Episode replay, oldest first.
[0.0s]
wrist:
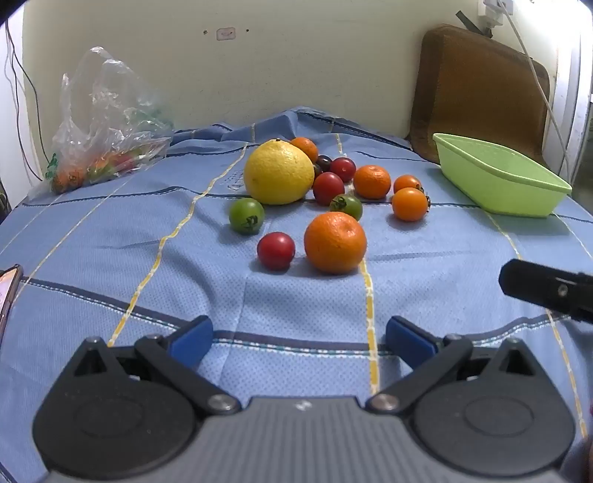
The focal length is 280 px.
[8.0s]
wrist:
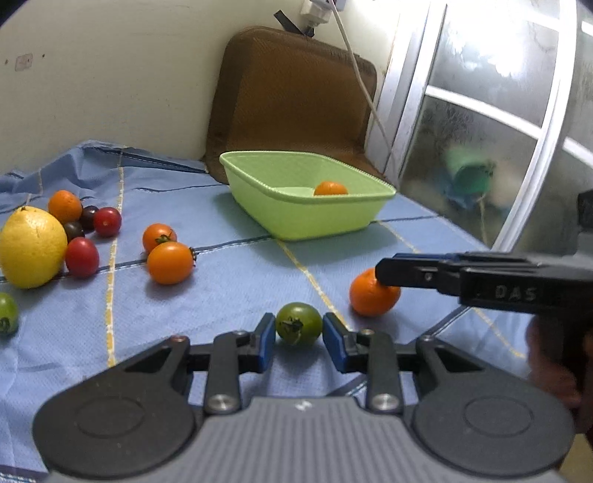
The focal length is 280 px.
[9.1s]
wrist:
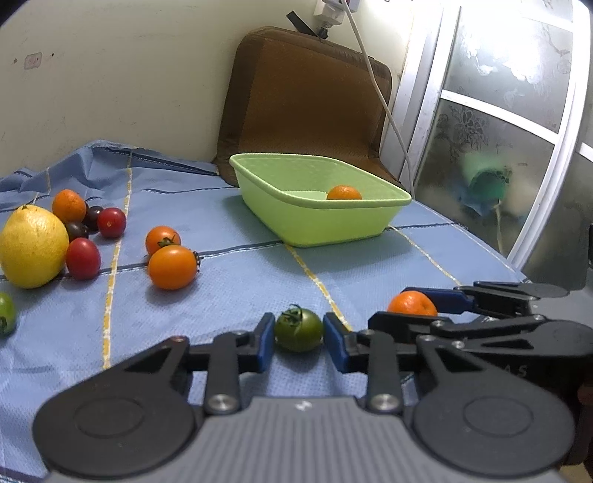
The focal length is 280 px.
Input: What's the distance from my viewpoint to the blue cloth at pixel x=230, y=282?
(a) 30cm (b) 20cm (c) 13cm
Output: (b)
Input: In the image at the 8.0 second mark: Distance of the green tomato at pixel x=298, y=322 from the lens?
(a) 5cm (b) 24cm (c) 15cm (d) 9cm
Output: (c)
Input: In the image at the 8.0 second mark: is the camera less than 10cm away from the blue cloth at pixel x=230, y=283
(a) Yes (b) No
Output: (b)
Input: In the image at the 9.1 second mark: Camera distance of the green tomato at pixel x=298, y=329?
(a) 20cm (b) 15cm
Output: (b)
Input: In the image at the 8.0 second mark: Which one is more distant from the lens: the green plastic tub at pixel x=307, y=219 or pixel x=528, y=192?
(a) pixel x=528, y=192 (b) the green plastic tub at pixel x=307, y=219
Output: (a)
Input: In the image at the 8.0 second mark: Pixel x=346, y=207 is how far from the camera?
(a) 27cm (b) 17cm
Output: (a)
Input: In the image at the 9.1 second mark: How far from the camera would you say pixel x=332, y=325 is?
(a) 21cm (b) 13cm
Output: (b)
